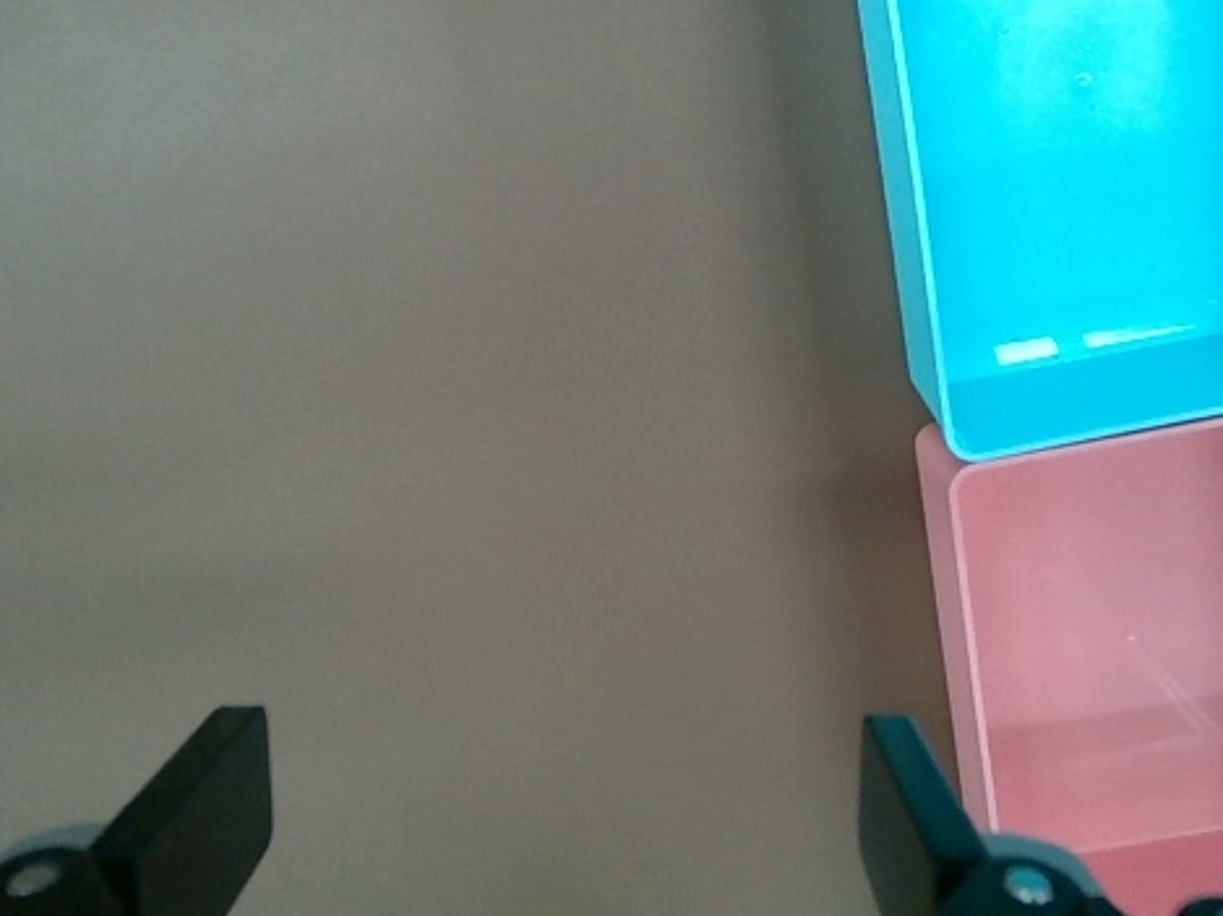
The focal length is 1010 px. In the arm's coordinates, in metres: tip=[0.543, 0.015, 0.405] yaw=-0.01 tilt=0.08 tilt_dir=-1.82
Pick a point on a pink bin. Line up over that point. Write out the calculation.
Pink bin: pixel (968, 630)
Spot straight below the gripper: (627, 338)
Offset right in the picture ≈ 0.172 m
Offset up in the picture ≈ -0.137 m
Picture right, in the arm's axes = (cos(yaw), sin(yaw)) = (cos(-0.01), sin(-0.01)) = (1.000, -0.010)
Picture up, in the arm's axes = (-sin(yaw), cos(yaw)) = (0.010, 1.000)
Move = offset right · picture right + offset up · picture up = 0.172 · (1.000, -0.010) + (-0.137) · (0.010, 1.000) = (0.171, -0.139) m
Goal = tip + move = (0.543, 0.015) + (0.171, -0.139) = (0.714, -0.124) m
Length of the move = √(0.171² + (-0.139)²) = 0.220 m
Already lined up (within 0.02 m)? 0.220 ≥ 0.02, so no
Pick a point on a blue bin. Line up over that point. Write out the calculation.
Blue bin: pixel (895, 82)
Spot straight below the gripper: (627, 338)
Offset right in the picture ≈ 0.126 m
Offset up in the picture ≈ 0.130 m
Picture right, in the arm's axes = (cos(yaw), sin(yaw)) = (cos(-0.01), sin(-0.01)) = (1.000, -0.010)
Picture up, in the arm's axes = (-sin(yaw), cos(yaw)) = (0.010, 1.000)
Move = offset right · picture right + offset up · picture up = 0.126 · (1.000, -0.010) + 0.130 · (0.010, 1.000) = (0.127, 0.129) m
Goal = tip + move = (0.543, 0.015) + (0.127, 0.129) = (0.670, 0.144) m
Length of the move = √(0.127² + 0.129²) = 0.181 m
Already lined up (within 0.02 m)? 0.181 ≥ 0.02, so no
